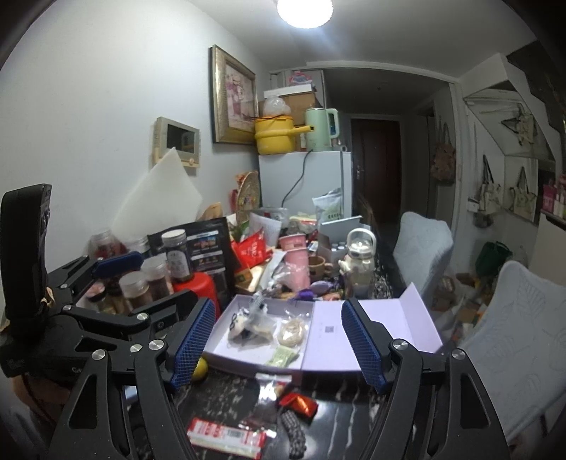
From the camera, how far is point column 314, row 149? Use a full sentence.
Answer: Relative to the camera, point column 314, row 149 sits at a depth of 109 cm.
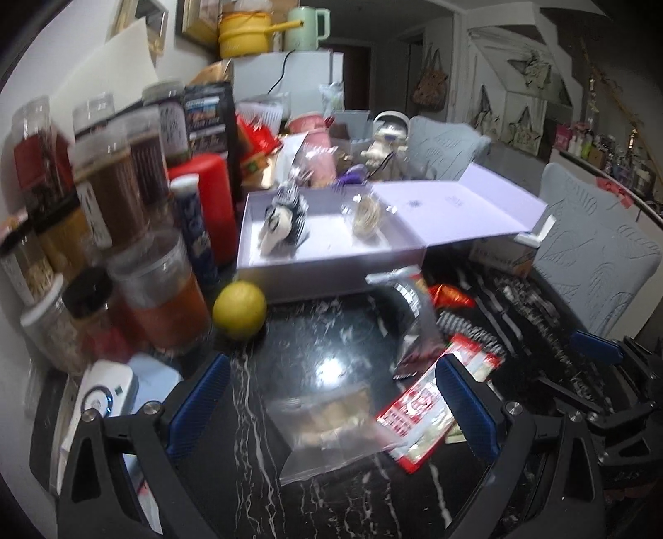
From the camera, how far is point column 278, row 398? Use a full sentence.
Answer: Relative to the camera, point column 278, row 398 sits at a depth of 21 cm.
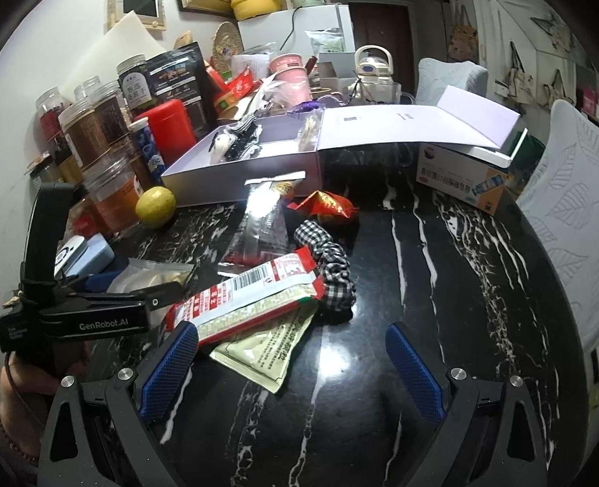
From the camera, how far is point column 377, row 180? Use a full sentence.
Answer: Relative to the camera, point column 377, row 180 sits at a depth of 30 cm.
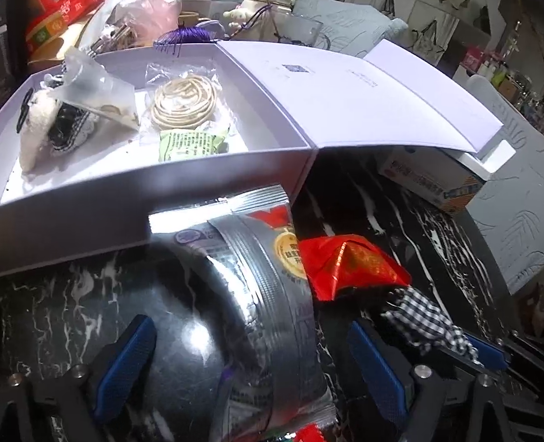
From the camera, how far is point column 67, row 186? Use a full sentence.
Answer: Relative to the camera, point column 67, row 186 sits at a depth of 8 cm.
